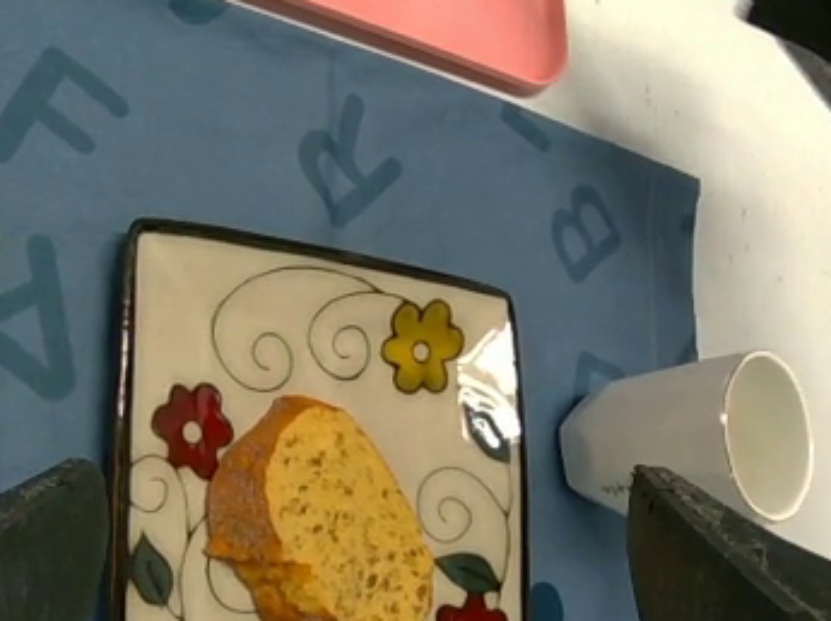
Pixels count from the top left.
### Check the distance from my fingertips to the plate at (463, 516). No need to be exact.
32 centimetres.

